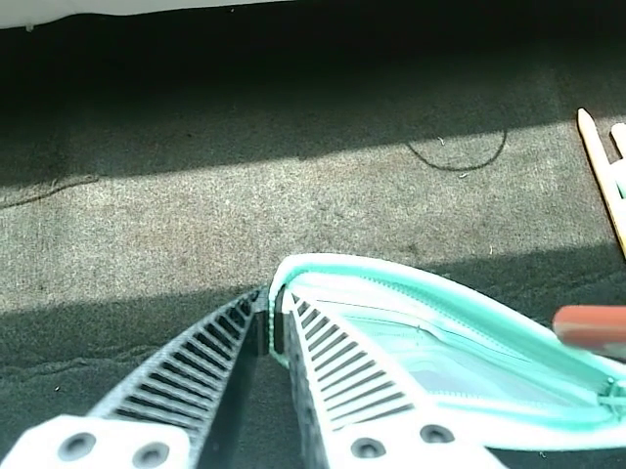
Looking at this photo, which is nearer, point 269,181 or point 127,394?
point 127,394

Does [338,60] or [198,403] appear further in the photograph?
[338,60]

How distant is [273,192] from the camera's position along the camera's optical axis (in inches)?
11.49

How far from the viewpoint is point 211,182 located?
29.3 centimetres

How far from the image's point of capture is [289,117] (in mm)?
299

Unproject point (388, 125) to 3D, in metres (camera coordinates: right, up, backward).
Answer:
(0.050, 0.077, -0.297)

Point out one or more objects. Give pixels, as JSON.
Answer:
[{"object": "red cap", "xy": [592, 327]}, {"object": "sunlit band", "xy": [294, 195]}, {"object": "zip", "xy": [460, 298]}]

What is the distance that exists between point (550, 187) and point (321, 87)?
0.164m

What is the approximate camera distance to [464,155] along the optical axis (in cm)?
29.1

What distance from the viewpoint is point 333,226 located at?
28.6 cm

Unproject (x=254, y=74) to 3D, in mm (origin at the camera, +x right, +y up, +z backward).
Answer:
(-41, 115, -308)

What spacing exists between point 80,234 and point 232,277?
0.334 ft

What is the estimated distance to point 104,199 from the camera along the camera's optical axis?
28.9 cm

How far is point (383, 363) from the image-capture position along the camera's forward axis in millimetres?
99

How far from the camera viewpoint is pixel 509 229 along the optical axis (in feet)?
0.923

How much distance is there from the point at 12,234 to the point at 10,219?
1.0 centimetres

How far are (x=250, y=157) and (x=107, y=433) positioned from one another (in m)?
0.239
